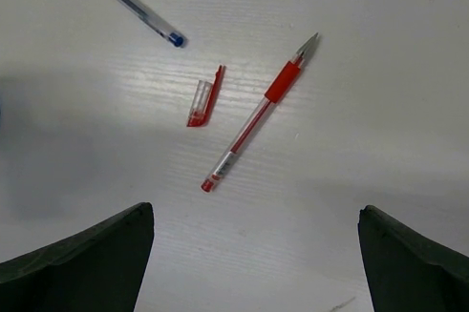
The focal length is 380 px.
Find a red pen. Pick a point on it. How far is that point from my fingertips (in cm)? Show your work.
Where the fingertips would meet: pixel (254, 212), depth: about 14.9 cm
Red pen: pixel (293, 67), depth: about 25.1 cm
Ahead = object depth - fingertip depth = 25.1 - 14.9 = 10.2 cm
Right of the fingertips: about 2.2 cm
Down from the fingertips: about -8.4 cm
Distance = sqrt(ahead^2 + right^2 + down^2) = sqrt(10.2^2 + 2.2^2 + (-8.4)^2) = 13.4 cm
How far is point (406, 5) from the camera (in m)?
0.23
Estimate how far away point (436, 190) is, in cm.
24.5
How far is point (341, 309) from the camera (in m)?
0.27
